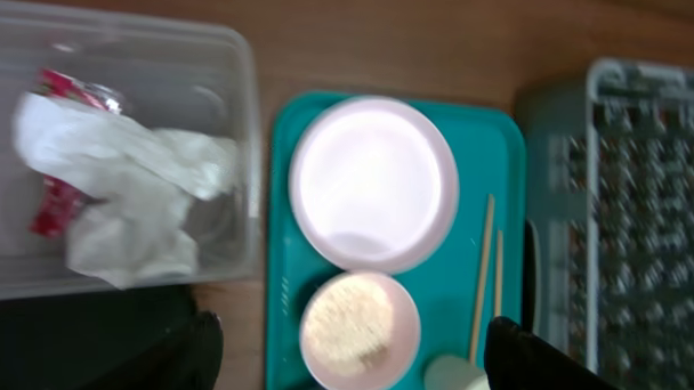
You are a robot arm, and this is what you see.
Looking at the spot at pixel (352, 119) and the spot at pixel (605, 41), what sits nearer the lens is the spot at pixel (352, 119).
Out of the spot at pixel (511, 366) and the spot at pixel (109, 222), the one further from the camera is the spot at pixel (109, 222).
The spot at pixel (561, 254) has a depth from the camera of 0.405 m.
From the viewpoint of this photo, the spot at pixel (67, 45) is 0.282 m away.
